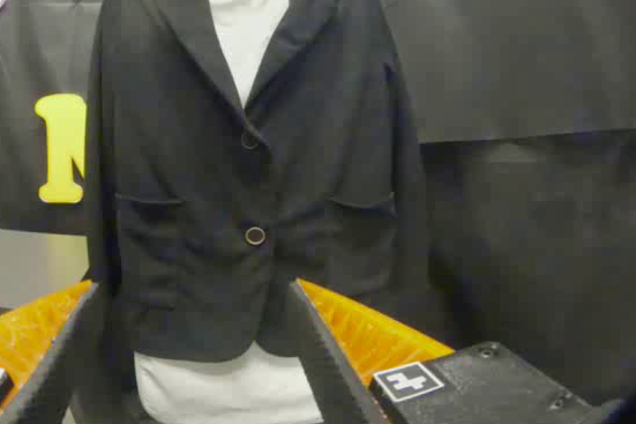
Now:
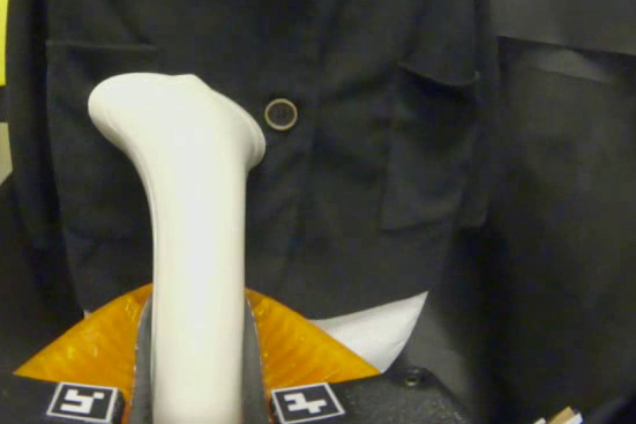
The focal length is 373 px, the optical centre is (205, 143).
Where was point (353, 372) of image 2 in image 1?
on the gripper
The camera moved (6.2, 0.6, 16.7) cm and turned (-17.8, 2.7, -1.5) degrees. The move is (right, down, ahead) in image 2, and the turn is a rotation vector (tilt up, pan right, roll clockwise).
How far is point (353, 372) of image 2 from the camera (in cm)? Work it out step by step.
In image 1: it moves with the camera, so can't triangulate
Depth ≈ 7.6 cm
